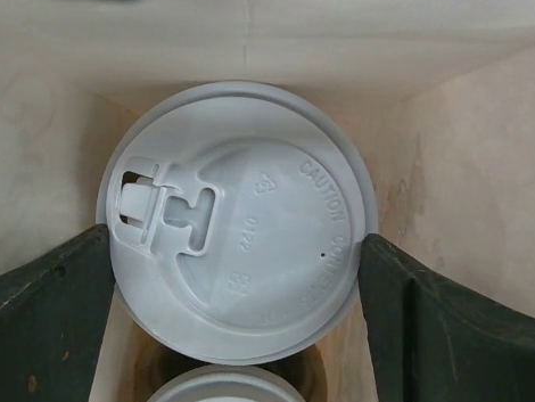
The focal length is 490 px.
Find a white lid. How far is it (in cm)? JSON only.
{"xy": [238, 215], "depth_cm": 14.5}
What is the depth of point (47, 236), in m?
0.141
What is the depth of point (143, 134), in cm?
13.8
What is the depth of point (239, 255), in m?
0.145
